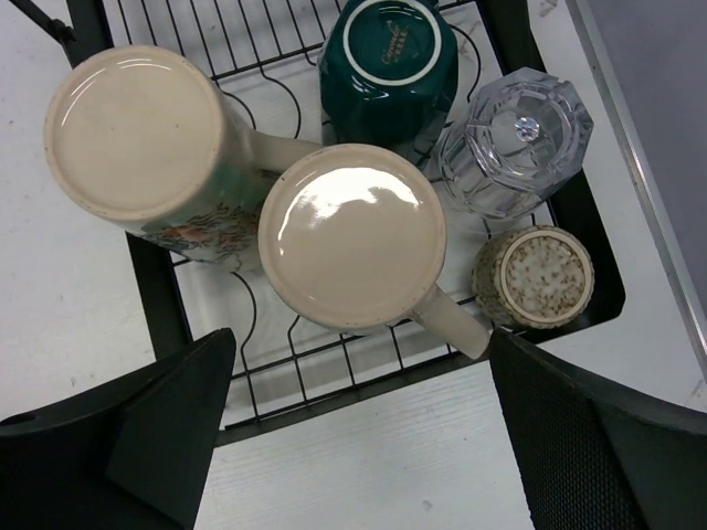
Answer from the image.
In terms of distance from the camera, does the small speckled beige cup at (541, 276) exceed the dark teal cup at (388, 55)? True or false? true
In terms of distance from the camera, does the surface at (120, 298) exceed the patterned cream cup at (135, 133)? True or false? true
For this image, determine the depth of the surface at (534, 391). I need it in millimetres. About 107 millimetres.
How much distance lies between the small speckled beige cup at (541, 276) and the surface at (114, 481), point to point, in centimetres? Somewhere around 25.1 centimetres.
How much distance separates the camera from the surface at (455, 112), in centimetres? The surface at (455, 112) sits about 32.8 centimetres away.
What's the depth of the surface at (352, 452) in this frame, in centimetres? It's about 32.4 centimetres away.
